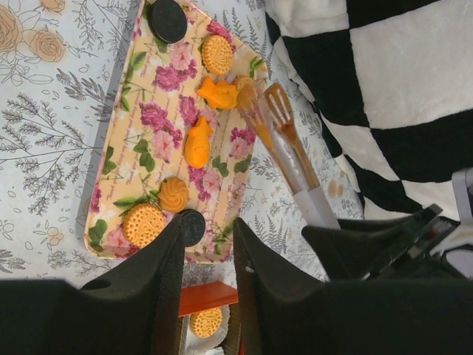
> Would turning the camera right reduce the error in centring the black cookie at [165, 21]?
no
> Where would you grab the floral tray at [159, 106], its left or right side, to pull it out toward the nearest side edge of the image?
left
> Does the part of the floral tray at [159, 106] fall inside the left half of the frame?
yes
